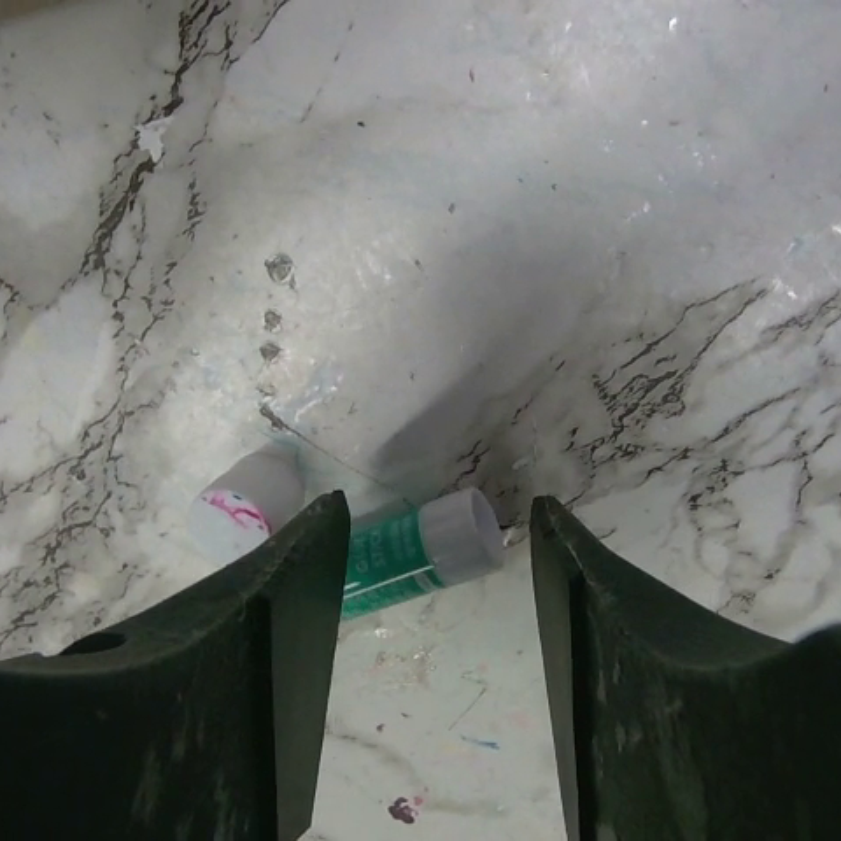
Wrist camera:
fingers to the green glue stick how far
Answer in cm. Answer: approx. 0.7 cm
